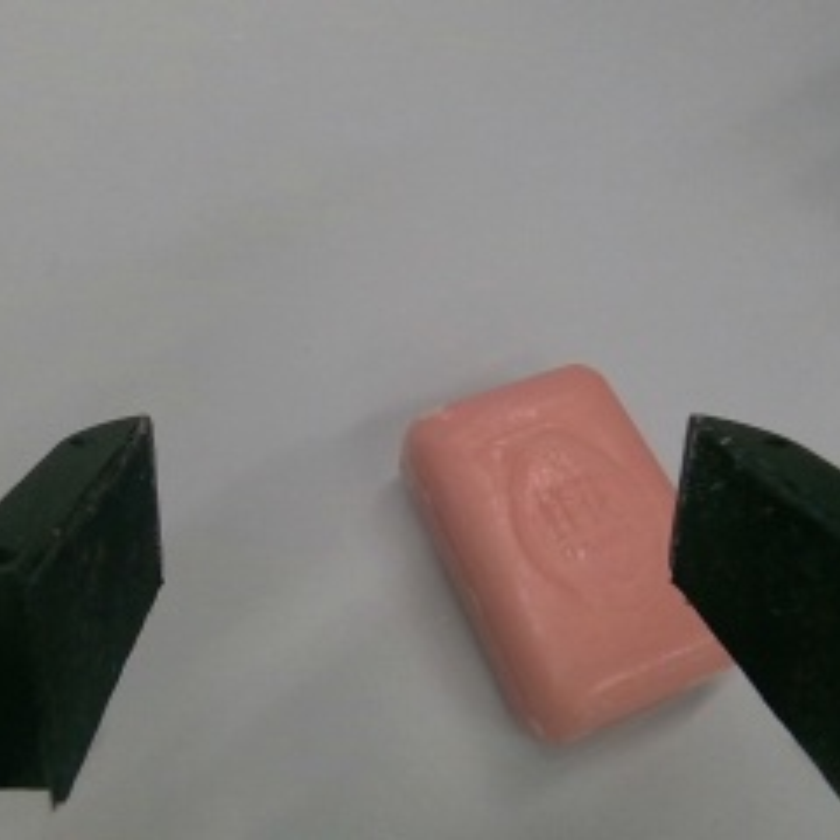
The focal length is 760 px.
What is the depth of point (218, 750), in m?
0.17
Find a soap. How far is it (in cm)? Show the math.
Position in the image: (565, 533)
Edges: (495, 390), (641, 708)
Size in the image = √((641 - 495)² + (708 - 390)²) = 350 px
Physical size ≈ 7.5 cm
Distance from the camera = focal length × physical size / size in the image = 760 × 7.5 / 350 = 16.3 cm
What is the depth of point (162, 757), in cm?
16.4
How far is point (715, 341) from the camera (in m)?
0.23
